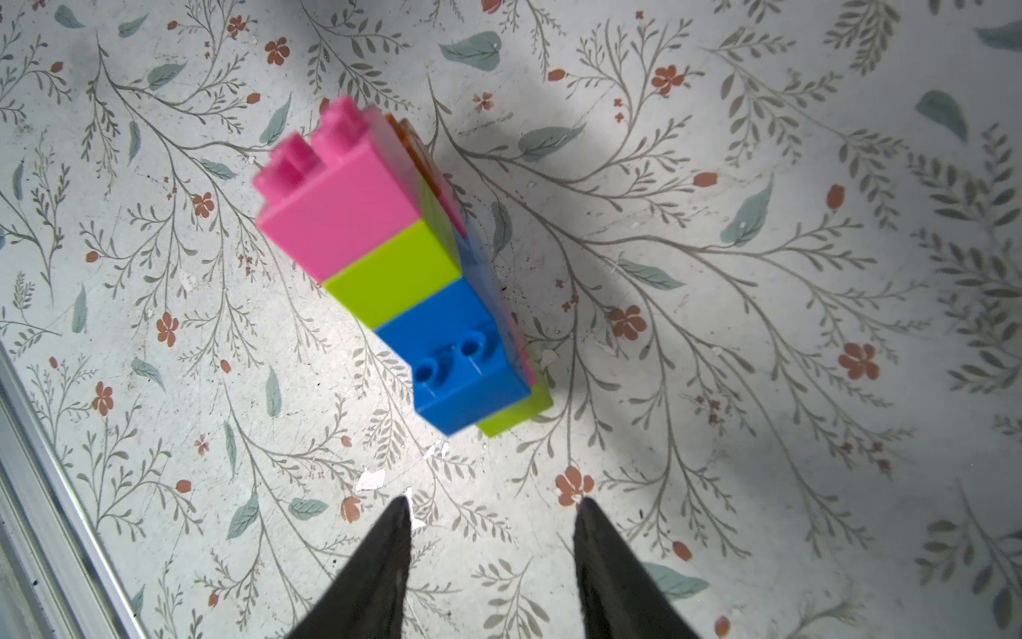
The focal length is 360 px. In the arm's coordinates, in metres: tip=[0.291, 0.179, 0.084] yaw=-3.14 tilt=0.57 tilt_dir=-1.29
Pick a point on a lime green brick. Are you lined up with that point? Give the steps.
Lime green brick: at (393, 277)
Spot straight below the gripper: (525, 441)
Error right in the image ≈ -0.026 m
Error up in the image ≈ 0.058 m
Image right, in the arm's axes = (cos(yaw), sin(yaw)) = (cos(-3.14), sin(-3.14)) = (-1.000, -0.002)
Image up, in the arm's axes = (-sin(yaw), cos(yaw)) = (0.002, -1.000)
Move = error right × image right + error up × image up = -0.026 × (-1.000, -0.002) + 0.058 × (0.002, -1.000) = (0.026, -0.058) m
Target = tip + move = (0.291, 0.179) + (0.026, -0.058) = (0.317, 0.121) m
Length of the move = √(0.026² + (-0.058)²) = 0.064 m
Lined up (within 0.02 m)? 0.064 ≥ 0.02, so no
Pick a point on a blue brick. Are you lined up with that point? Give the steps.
Blue brick: at (459, 365)
Spot straight below the gripper: (525, 441)
Error right in the image ≈ -0.013 m
Error up in the image ≈ 0.037 m
Image right, in the arm's axes = (cos(yaw), sin(yaw)) = (cos(-3.14), sin(-3.14)) = (-1.000, -0.002)
Image up, in the arm's axes = (-sin(yaw), cos(yaw)) = (0.002, -1.000)
Move = error right × image right + error up × image up = -0.013 × (-1.000, -0.002) + 0.037 × (0.002, -1.000) = (0.013, -0.037) m
Target = tip + move = (0.291, 0.179) + (0.013, -0.037) = (0.304, 0.142) m
Length of the move = √(0.013² + (-0.037)²) = 0.039 m
Lined up (within 0.02 m)? 0.039 ≥ 0.02, so no
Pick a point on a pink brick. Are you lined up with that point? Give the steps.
Pink brick: at (337, 211)
Spot straight below the gripper: (525, 441)
Error right in the image ≈ -0.034 m
Error up in the image ≈ 0.070 m
Image right, in the arm's axes = (cos(yaw), sin(yaw)) = (cos(-3.14), sin(-3.14)) = (-1.000, -0.002)
Image up, in the arm's axes = (-sin(yaw), cos(yaw)) = (0.002, -1.000)
Move = error right × image right + error up × image up = -0.034 × (-1.000, -0.002) + 0.070 × (0.002, -1.000) = (0.034, -0.070) m
Target = tip + move = (0.291, 0.179) + (0.034, -0.070) = (0.325, 0.109) m
Length of the move = √(0.034² + (-0.070)²) = 0.078 m
Lined up (within 0.02 m)? 0.078 ≥ 0.02, so no
